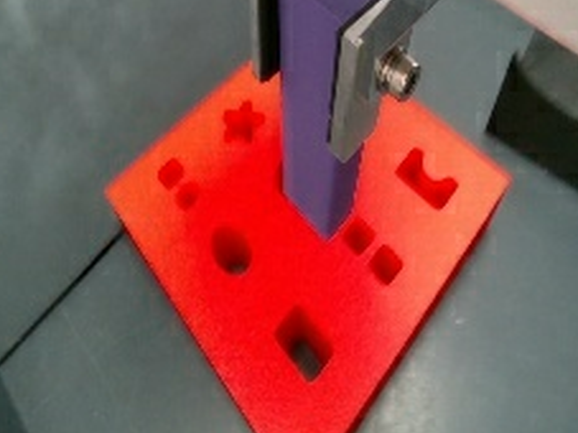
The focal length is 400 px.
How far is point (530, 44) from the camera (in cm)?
40.9
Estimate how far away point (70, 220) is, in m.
0.342
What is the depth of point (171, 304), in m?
0.331
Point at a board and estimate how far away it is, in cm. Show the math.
Location: (197, 294)
Endpoints: (145, 155), (412, 337)
Span in pixels = √((412 − 145)² + (337 − 155)²) = 323 px
Actual span ≈ 23.6 cm
Depth = focal length × actual span ÷ span in pixels = 400 × 23.6 ÷ 323 = 29.2 cm
